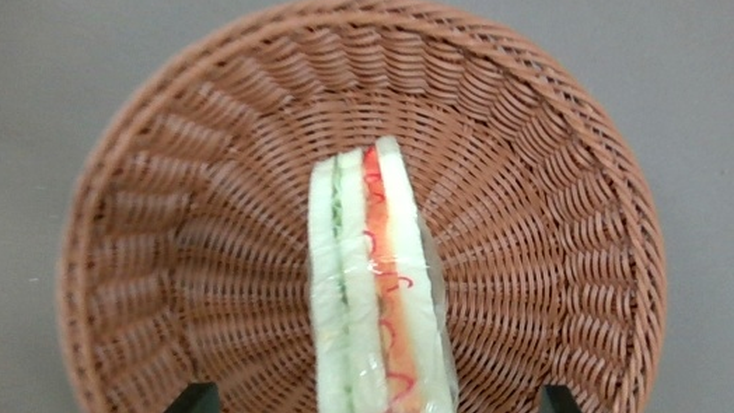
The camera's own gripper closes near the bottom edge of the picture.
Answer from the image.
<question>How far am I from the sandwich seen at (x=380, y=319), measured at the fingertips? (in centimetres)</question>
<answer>4.3</answer>
